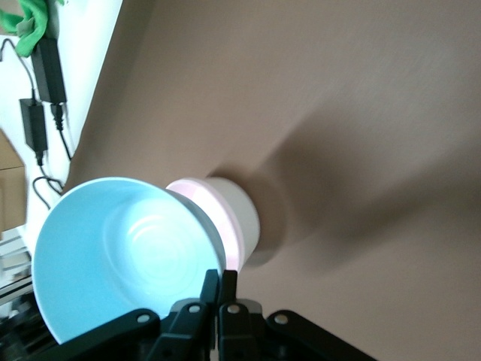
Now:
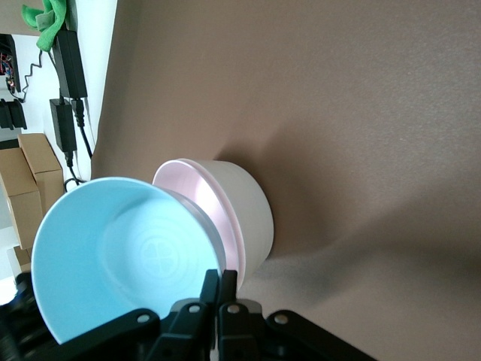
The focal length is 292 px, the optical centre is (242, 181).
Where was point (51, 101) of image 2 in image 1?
[21, 101]
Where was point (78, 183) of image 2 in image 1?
[49, 182]
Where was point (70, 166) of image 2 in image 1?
[40, 165]
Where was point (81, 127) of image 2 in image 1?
[60, 130]
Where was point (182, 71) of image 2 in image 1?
[179, 100]
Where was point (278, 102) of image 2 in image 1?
[264, 137]
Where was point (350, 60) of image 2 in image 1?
[317, 117]
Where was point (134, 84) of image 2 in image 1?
[128, 101]
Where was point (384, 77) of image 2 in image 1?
[338, 132]
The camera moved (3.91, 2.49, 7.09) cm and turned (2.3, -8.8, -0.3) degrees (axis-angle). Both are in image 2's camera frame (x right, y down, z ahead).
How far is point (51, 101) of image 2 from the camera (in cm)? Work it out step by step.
Match in image 1: (21, 101)
Lens distortion: small
With the camera's turn undone = (21, 101) rotated by (-2.3, 8.8, 0.3) degrees = (87, 119)
Disparity in x = 87 − 51 = 36 px
Pixels from centre = 87 − 242 = -155 px
Depth = (focal length × move right − pixels from centre × move ahead) ÷ disparity = (292 × 3.91 − (-155) × 7.09) ÷ 36 = (1141.72 − (-1098.95)) ÷ 36 = 2240.67 ÷ 36 = 62.2 cm
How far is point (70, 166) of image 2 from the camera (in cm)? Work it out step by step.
Match in image 1: (40, 165)
Lens distortion: small
With the camera's turn undone = (40, 165) rotated by (-2.3, 8.8, 0.3) degrees = (101, 177)
Disparity in x = 101 − 70 = 31 px
Pixels from centre = 101 − 242 = -141 px
Depth = (focal length × move right − pixels from centre × move ahead) ÷ disparity = (292 × 3.91 − (-141) × 7.09) ÷ 31 = (1141.72 − (-999.69)) ÷ 31 = 2141.41 ÷ 31 = 69.1 cm
